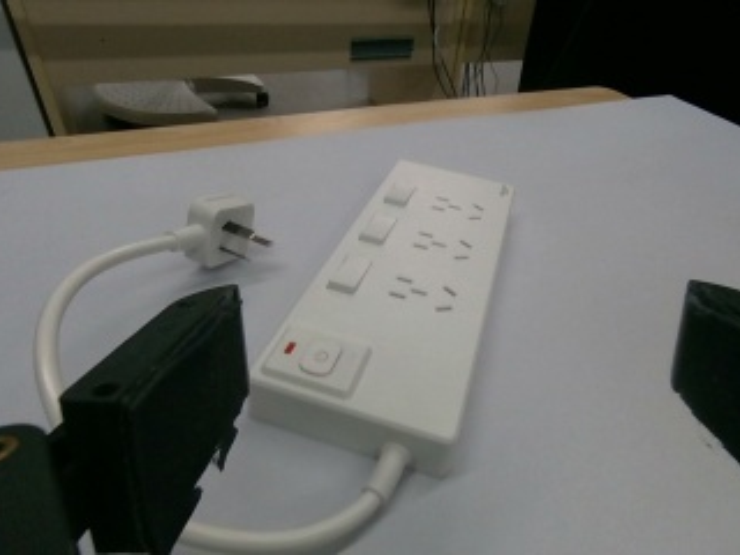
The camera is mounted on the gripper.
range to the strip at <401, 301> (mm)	240
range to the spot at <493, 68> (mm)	1672
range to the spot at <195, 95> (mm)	1822
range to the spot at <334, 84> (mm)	2372
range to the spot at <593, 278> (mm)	305
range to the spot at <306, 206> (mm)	346
